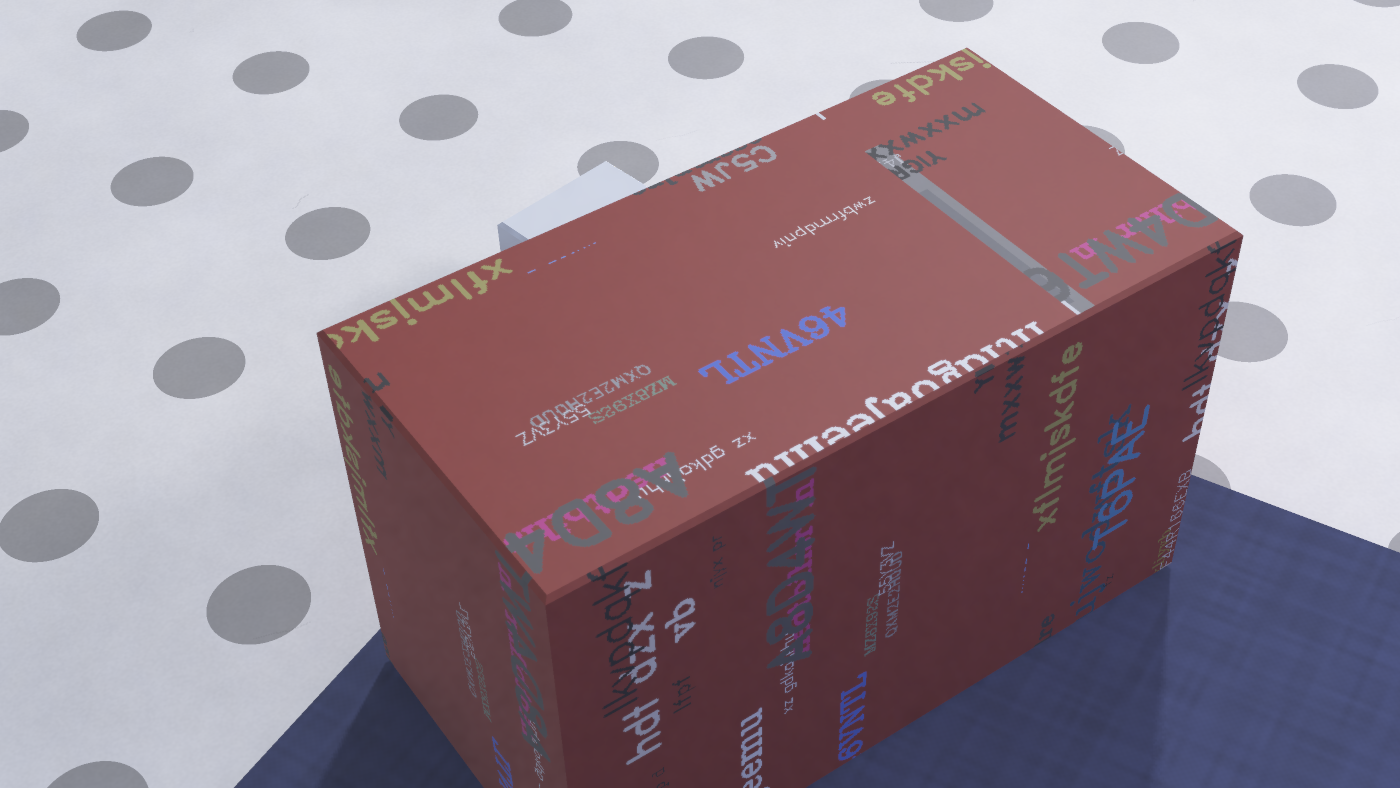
Quick one: depth of the box near (x=782, y=439)?
(A) 49 cm (B) 26 cm (C) 91 cm (D) 14 cm
B
between the spot at (x=567, y=413) and the spot at (x=1132, y=153) which is further from camera
(A) the spot at (x=567, y=413) (B) the spot at (x=1132, y=153)
B
Check: the spot at (x=442, y=620) nearer than 46 cm to camera?
(A) No (B) Yes
B
Compute the norm of the vector from the spot at (x=741, y=202) to the box near (x=782, y=439).
(A) 5 cm (B) 9 cm (C) 15 cm
A
Work out how far the spot at (x=670, y=168) is from the camera's viewpoint.
(A) 6 cm (B) 44 cm (C) 11 cm (D) 22 cm
B
How far does the spot at (x=879, y=207) lie from the point of view of this shot?
(A) 30 cm (B) 49 cm
A
